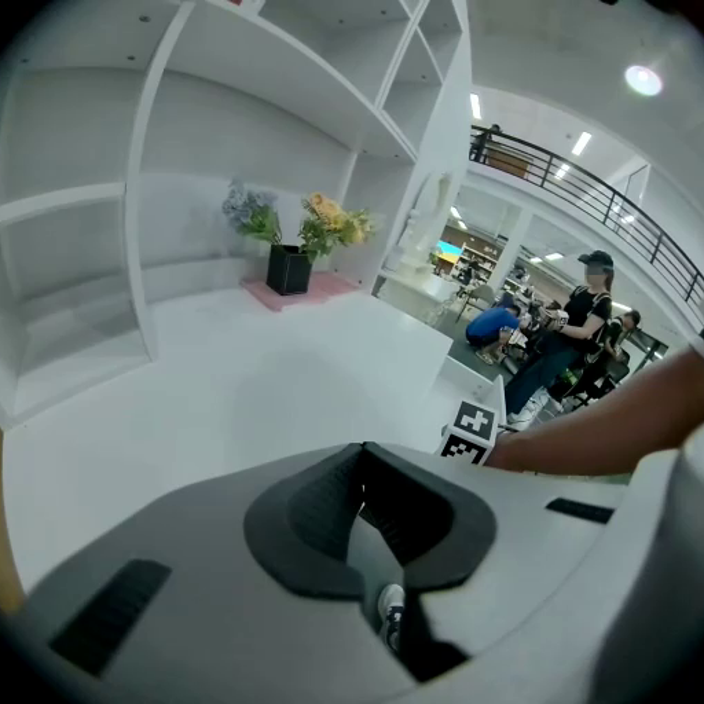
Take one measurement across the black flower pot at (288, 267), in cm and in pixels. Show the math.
Real size ≈ 11.9 cm
Opposite edges: (268, 267), (311, 273)
Apparent size = √((311 - 268)² + (273 - 267)²) = 43 px
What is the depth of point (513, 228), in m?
2.996
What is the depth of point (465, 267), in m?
3.876
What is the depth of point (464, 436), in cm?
24.2
